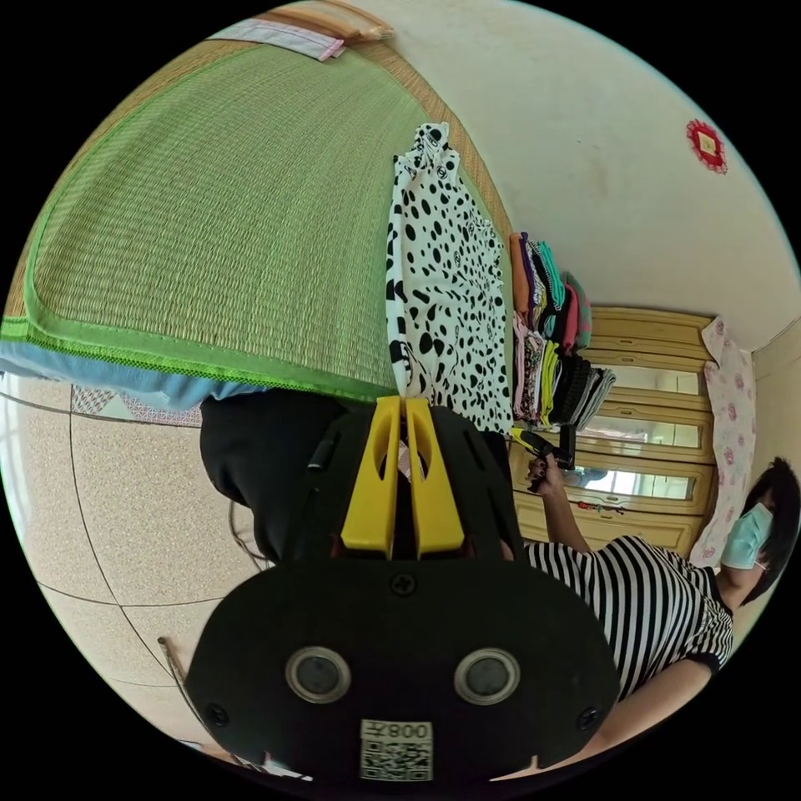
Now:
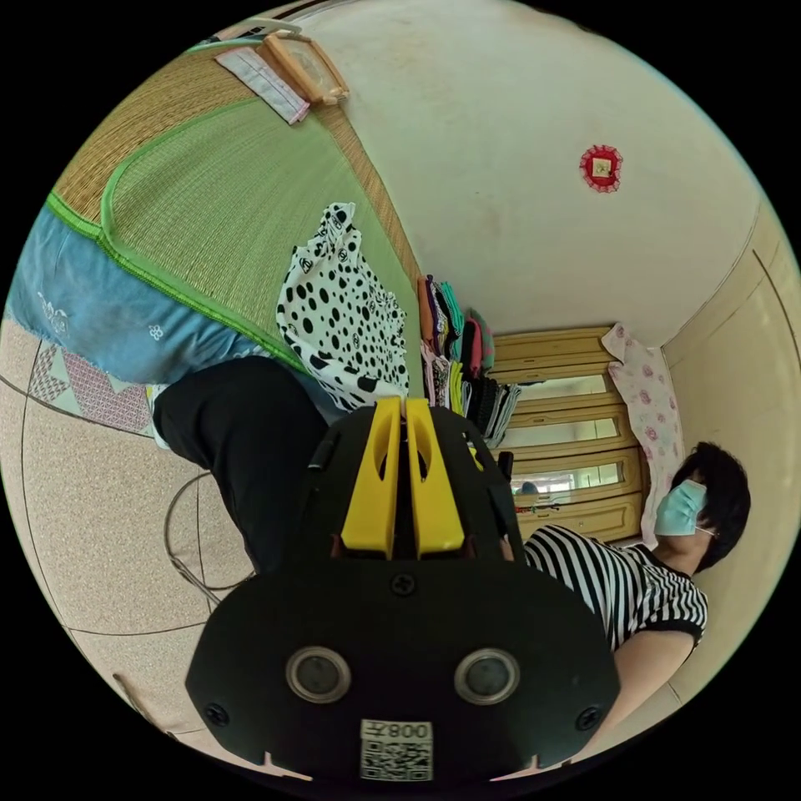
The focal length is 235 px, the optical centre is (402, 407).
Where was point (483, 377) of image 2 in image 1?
[576, 355]
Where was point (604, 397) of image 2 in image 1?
[695, 401]
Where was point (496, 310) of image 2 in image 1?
[598, 278]
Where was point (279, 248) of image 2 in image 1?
[329, 221]
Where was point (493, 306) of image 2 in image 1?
[593, 273]
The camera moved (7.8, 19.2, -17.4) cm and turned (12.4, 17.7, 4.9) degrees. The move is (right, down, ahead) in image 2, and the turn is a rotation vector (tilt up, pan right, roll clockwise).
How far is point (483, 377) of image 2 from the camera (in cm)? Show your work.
Same point in image 1: (576, 355)
Lens distortion: too large to triangulate
Depth ~ 257.1 cm
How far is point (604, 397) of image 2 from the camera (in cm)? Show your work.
Same point in image 1: (695, 401)
Lens distortion: too large to triangulate
Depth ~ 244.6 cm
